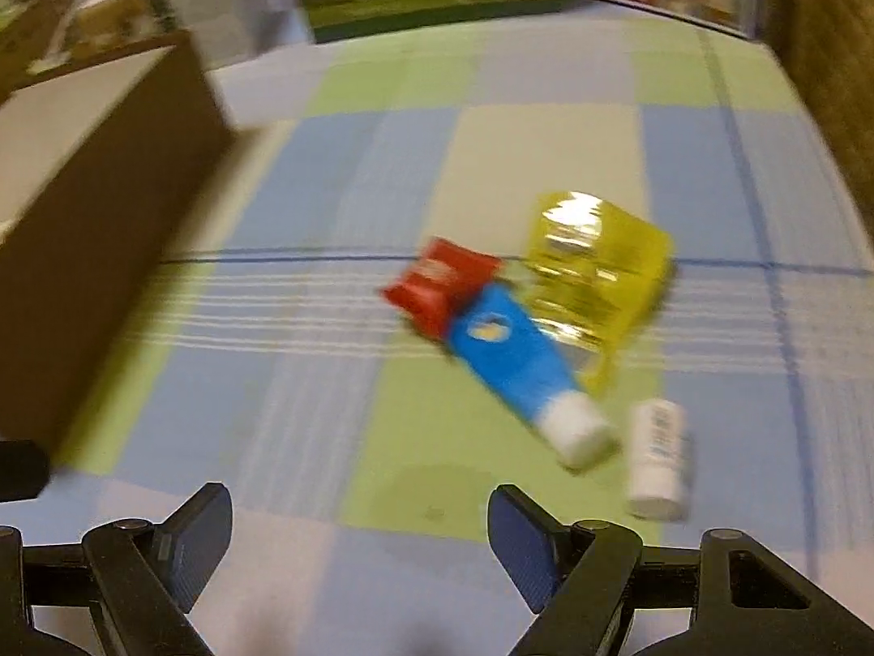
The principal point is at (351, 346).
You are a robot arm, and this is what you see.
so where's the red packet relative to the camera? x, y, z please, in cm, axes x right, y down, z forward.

(4.6, -3.9, 31.9)

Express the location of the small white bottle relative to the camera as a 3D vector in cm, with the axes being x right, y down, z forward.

(12.5, 4.4, 22.9)

